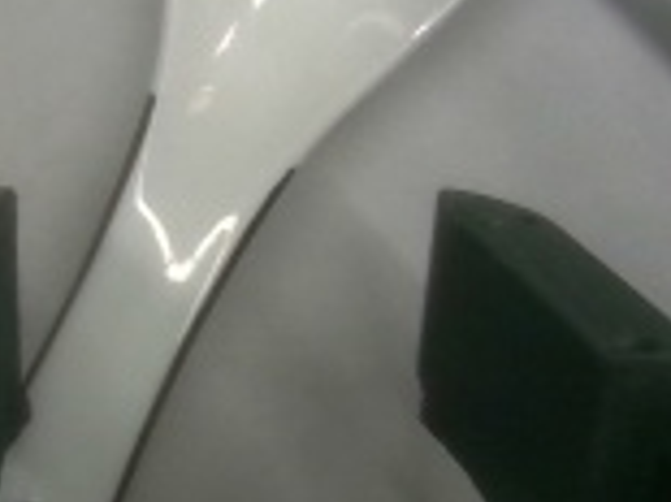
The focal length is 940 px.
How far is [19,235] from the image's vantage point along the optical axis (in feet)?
0.370

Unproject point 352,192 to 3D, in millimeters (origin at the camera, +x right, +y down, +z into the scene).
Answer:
(2, -7, 122)

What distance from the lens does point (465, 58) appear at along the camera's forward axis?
12.7cm

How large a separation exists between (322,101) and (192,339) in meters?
0.032

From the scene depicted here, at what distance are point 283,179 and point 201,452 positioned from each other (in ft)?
0.112

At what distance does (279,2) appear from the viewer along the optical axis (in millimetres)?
111

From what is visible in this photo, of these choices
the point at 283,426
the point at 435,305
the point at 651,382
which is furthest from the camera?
the point at 283,426

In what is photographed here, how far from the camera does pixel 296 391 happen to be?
117mm

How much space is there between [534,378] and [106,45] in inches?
2.71

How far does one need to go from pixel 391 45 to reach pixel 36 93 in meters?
0.045

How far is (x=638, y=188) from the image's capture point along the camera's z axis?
0.129 m

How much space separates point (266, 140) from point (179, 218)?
0.014 meters

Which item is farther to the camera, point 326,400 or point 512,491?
point 326,400

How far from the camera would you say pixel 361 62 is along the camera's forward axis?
11.2cm

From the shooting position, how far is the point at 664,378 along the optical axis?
0.072m

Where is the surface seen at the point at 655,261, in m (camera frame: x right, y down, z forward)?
(0.039, 0.001, 0.128)

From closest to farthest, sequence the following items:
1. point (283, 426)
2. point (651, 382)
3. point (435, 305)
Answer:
1. point (651, 382)
2. point (435, 305)
3. point (283, 426)

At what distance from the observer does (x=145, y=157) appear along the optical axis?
10.4 cm

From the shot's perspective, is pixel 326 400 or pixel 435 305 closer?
pixel 435 305

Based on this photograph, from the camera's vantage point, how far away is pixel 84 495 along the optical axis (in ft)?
0.326

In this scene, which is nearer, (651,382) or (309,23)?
(651,382)

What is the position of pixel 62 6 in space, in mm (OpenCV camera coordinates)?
(-35, -32, 117)

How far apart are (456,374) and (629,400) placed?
22 millimetres
